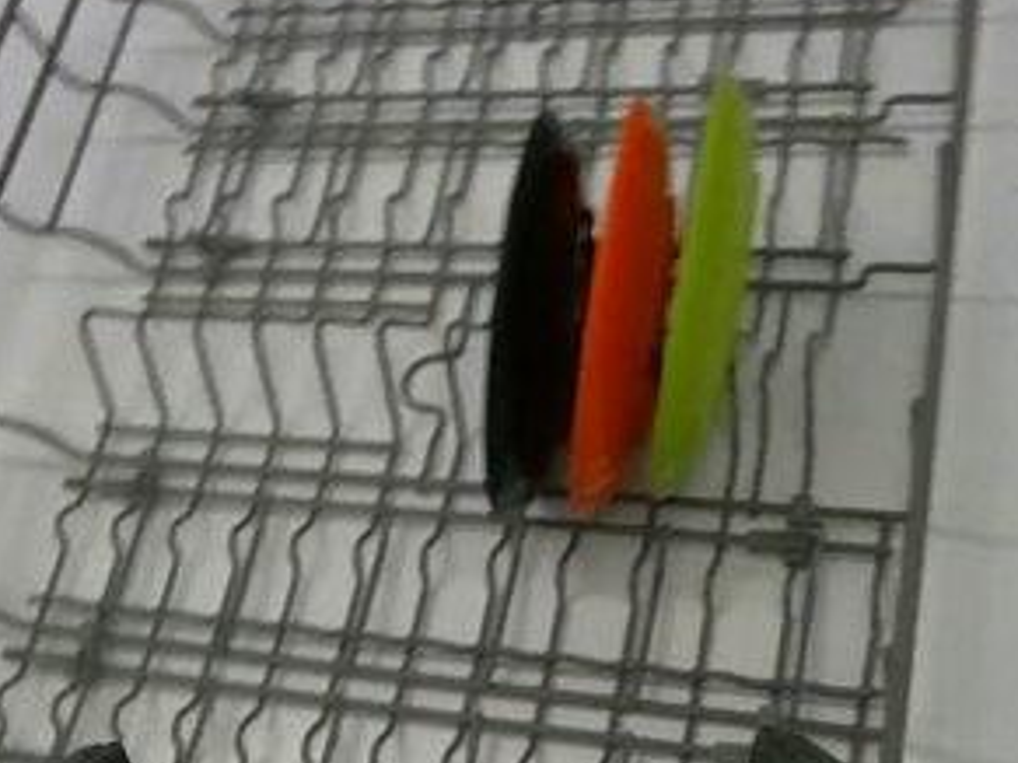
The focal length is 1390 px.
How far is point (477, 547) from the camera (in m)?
0.561
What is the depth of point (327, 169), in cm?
66.0
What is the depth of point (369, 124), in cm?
66.0
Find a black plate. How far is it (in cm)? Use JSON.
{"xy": [547, 225], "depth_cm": 45.2}
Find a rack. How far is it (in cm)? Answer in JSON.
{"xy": [190, 337], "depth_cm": 64.5}
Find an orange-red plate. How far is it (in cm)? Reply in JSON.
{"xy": [617, 365], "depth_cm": 43.6}
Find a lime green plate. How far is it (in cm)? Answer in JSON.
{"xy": [718, 215], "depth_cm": 42.7}
